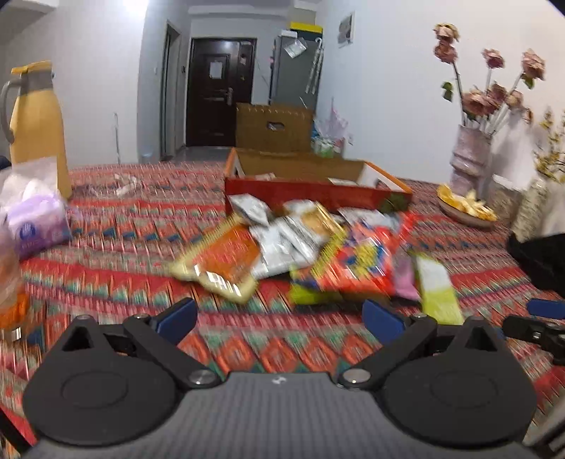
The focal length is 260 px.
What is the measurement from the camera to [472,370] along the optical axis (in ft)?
0.162

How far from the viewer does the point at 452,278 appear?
0.321 m

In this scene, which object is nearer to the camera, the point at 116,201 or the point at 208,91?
the point at 116,201

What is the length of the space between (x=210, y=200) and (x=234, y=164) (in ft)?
0.293

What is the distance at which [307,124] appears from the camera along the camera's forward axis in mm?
1264

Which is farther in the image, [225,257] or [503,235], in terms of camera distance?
[503,235]

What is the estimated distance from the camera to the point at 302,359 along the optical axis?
20.1 centimetres

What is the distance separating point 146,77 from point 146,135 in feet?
2.271

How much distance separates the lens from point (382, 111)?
1.456 meters

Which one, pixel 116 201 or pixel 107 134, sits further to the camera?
pixel 107 134

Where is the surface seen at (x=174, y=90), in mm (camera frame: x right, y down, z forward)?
(-1672, -2266, 3463)

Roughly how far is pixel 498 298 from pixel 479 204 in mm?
400

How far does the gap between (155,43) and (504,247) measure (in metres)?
3.498

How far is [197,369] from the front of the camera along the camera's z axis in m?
0.062

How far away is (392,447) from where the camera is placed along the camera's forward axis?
3.4cm

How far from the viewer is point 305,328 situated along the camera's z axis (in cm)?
23.3

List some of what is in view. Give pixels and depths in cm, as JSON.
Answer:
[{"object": "red cardboard box", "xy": [310, 194], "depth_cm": 41.3}, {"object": "patterned tabletop", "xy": [116, 254], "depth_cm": 29.6}, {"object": "snack packets", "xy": [300, 246], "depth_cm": 28.8}]

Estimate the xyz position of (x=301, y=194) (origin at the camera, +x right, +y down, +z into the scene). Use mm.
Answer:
(32, -64, 411)
